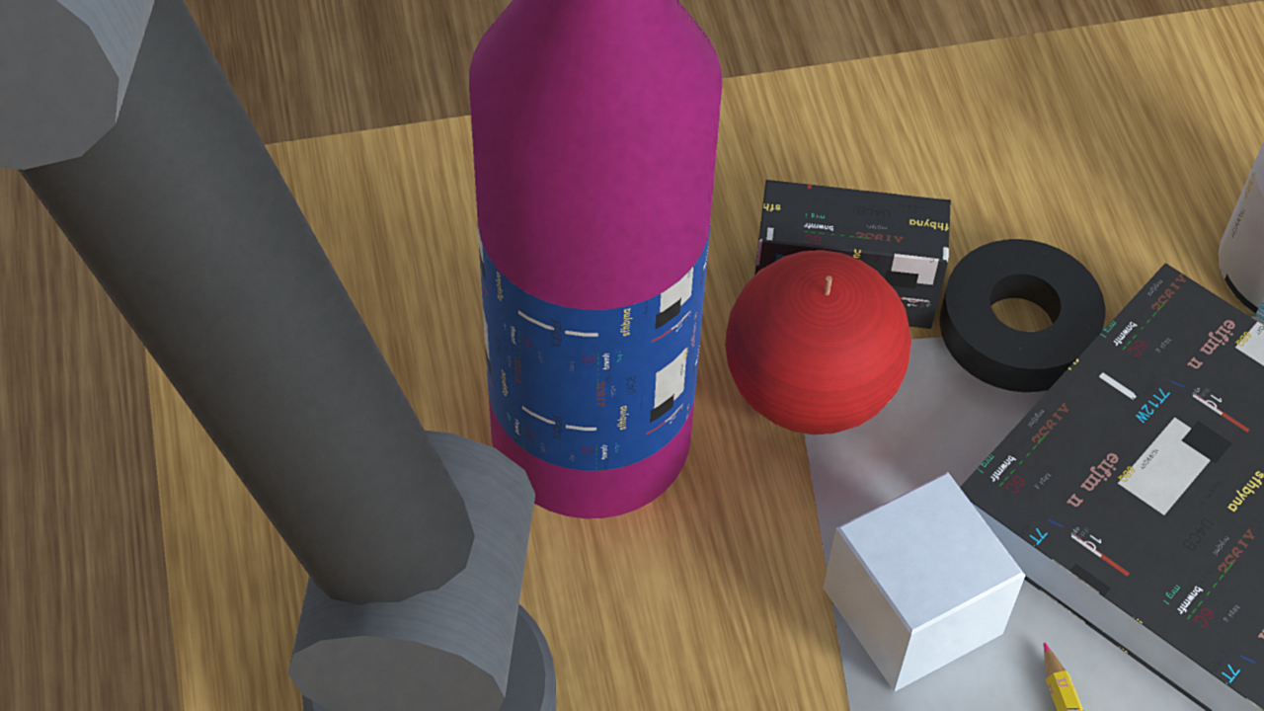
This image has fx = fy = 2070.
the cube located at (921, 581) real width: 72 millimetres
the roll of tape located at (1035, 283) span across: 70 millimetres
